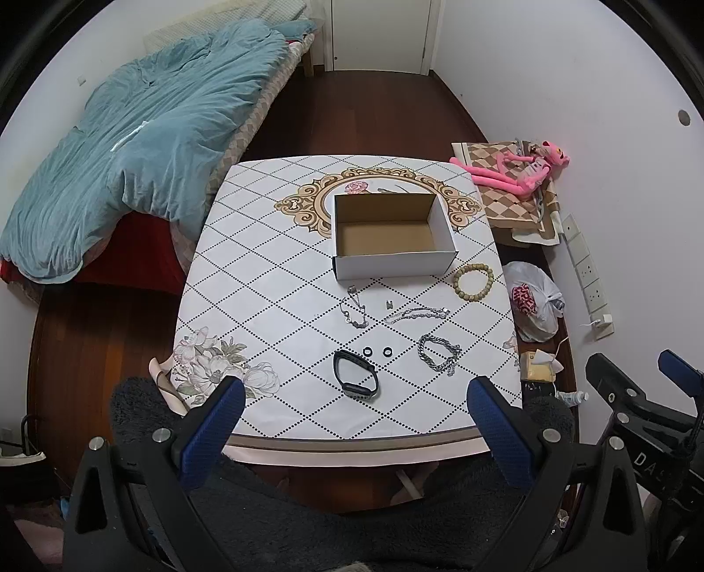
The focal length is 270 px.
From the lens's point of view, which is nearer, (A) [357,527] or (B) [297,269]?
(A) [357,527]

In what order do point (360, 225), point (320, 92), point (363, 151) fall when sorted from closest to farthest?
point (360, 225) → point (363, 151) → point (320, 92)

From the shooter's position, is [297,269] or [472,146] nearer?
[297,269]

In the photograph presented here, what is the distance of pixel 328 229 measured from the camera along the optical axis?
18.38 inches

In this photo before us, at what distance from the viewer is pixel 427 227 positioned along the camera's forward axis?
46.8 centimetres

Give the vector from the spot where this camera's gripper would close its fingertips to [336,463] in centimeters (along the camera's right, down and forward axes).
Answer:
(-2.4, 19.1, 19.2)

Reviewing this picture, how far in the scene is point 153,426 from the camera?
0.873 feet

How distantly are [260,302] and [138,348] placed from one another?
0.85 meters

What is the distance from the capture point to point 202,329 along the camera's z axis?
15.30 inches

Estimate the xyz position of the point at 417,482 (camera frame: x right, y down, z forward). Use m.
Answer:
(0.163, 0.470, 0.566)

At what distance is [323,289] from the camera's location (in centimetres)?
42.0

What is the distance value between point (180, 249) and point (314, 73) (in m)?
2.24

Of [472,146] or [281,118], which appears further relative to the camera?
[281,118]

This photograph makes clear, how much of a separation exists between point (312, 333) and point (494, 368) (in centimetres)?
28.6

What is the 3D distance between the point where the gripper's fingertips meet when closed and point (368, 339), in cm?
26.2

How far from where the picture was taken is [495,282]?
43.1cm

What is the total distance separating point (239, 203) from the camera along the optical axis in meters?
0.50

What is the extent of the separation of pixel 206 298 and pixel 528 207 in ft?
3.43

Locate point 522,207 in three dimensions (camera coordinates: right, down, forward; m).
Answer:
(0.616, -0.338, 0.809)

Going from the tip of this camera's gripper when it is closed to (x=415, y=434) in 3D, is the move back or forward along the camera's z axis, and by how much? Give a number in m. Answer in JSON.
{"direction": "forward", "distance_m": 0.205}

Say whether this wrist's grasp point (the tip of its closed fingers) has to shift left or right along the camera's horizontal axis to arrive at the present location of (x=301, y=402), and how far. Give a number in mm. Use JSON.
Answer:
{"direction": "left", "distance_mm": 73}

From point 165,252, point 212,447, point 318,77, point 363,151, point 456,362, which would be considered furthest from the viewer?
point 318,77

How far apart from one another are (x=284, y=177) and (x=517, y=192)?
82.8cm

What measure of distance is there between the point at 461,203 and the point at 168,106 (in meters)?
0.93

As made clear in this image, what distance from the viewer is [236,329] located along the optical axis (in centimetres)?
39.1

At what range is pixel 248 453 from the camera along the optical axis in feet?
1.05

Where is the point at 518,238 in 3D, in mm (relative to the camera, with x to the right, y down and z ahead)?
(560, -207, 786)
